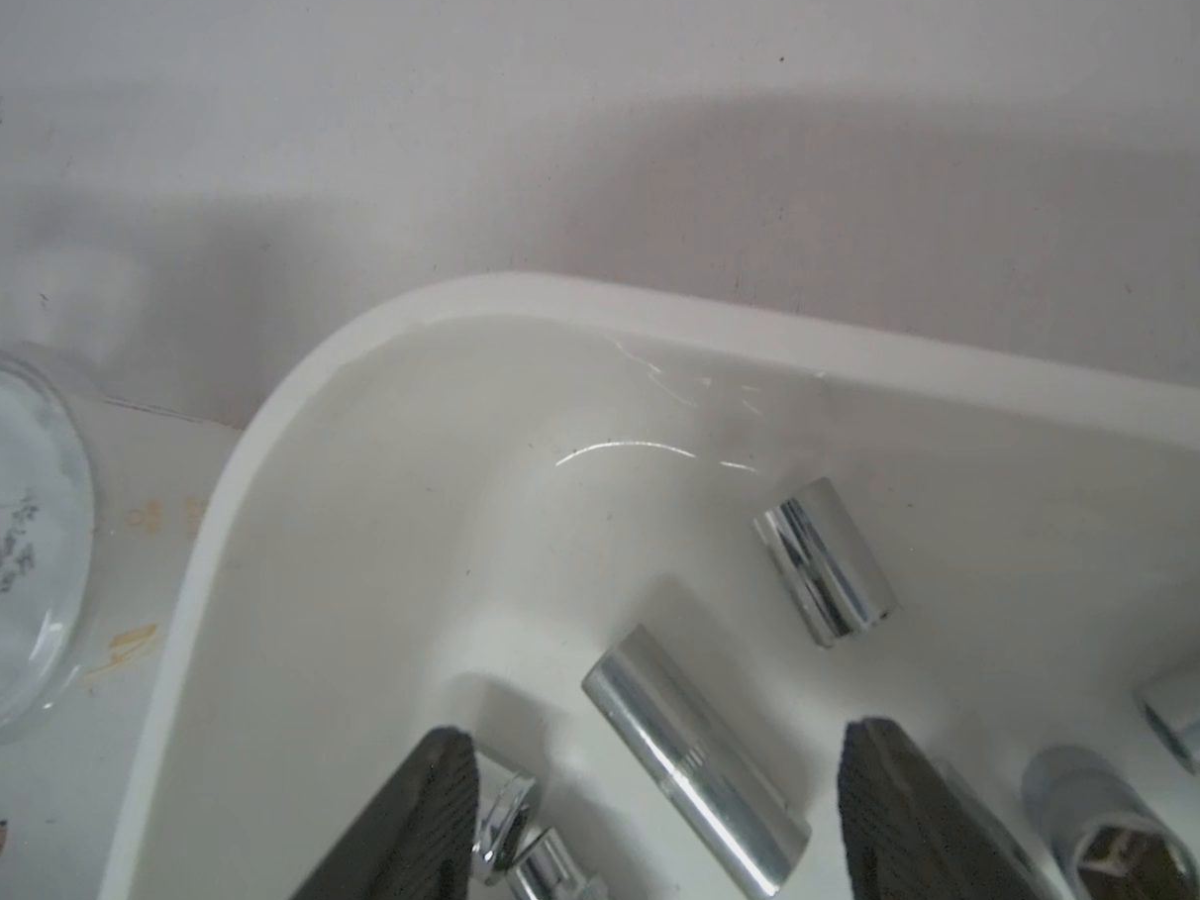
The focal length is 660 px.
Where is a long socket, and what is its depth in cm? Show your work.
Position in the image: (697, 777)
Opposite edges: (664, 794), (736, 737)
Size in the image = √((736 - 664)² + (794 - 737)²) = 92 px
Physical size ≈ 1.6 cm
Distance = focal length × physical size / size in the image = 660 × 1.6 / 92 = 11.5 cm
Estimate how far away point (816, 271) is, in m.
0.144
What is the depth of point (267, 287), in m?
0.183
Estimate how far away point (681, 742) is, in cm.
12.4
